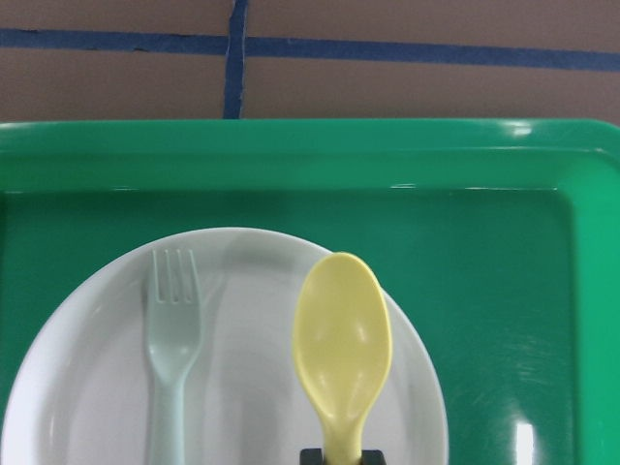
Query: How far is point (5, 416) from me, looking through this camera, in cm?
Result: 19.4 cm
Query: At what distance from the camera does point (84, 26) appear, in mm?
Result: 213 mm
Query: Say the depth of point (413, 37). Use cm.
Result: 21.7 cm
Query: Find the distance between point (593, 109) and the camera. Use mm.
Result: 217 mm
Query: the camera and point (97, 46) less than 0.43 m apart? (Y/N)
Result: Y
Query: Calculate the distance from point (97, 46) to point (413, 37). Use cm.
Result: 15.1 cm
